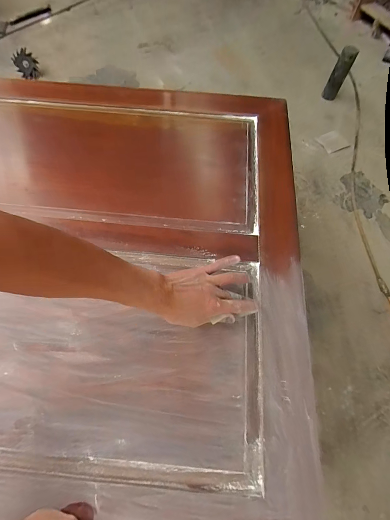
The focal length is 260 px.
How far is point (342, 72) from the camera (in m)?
1.161
